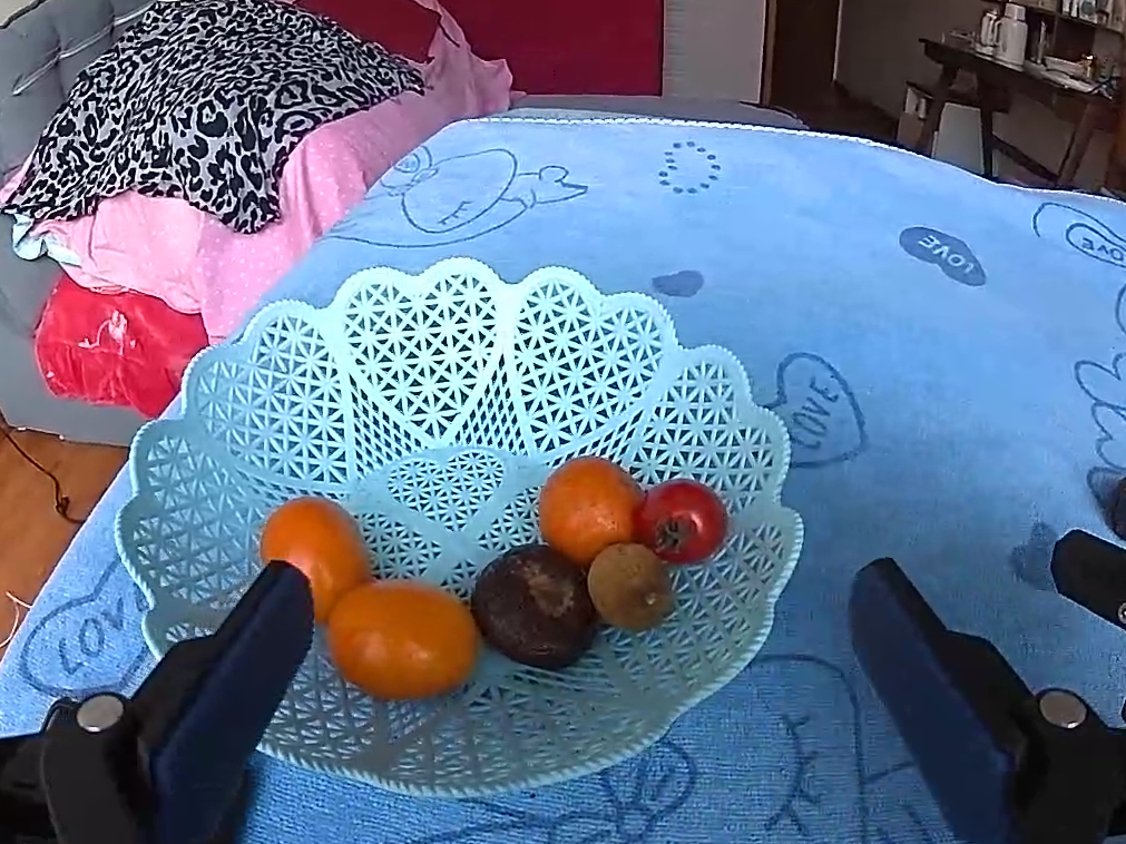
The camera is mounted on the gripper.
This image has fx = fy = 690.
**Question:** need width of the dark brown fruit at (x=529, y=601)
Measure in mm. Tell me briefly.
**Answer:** The dark brown fruit at (x=529, y=601) is approximately 39 millimetres in width.

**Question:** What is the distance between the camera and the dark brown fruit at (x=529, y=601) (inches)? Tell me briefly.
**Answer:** The camera sees the dark brown fruit at (x=529, y=601) at a depth of 7.8 inches.

